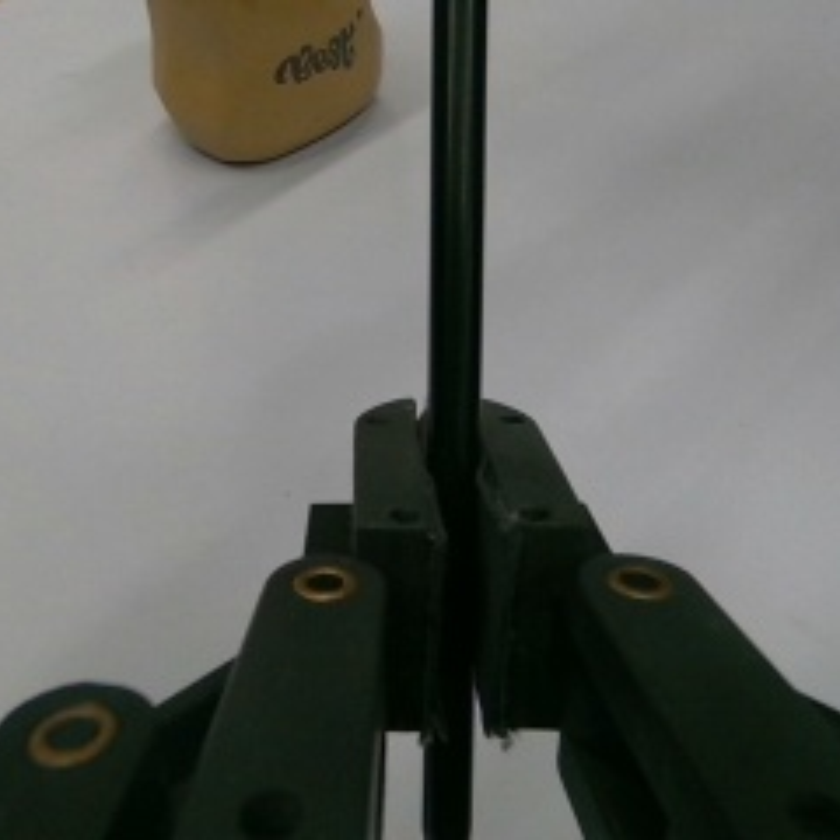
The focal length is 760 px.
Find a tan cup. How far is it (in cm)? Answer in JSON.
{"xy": [264, 61], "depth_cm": 24.5}
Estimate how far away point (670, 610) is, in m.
0.068
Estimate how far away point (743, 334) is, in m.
0.212
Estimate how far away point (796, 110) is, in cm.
27.0
